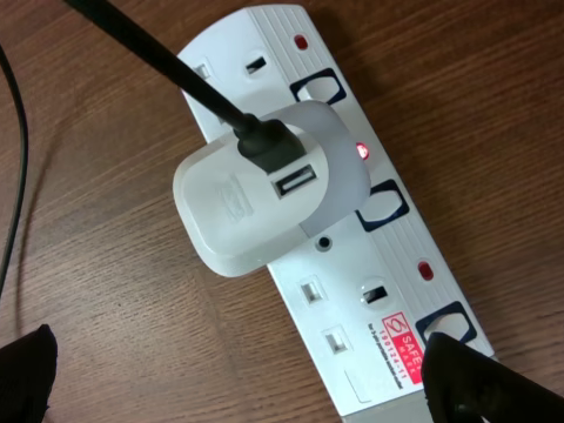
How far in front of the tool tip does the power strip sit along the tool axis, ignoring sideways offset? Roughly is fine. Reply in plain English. Along where the gripper points, the separation between its tips and the power strip is 5 cm.
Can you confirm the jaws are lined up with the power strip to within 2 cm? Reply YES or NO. NO
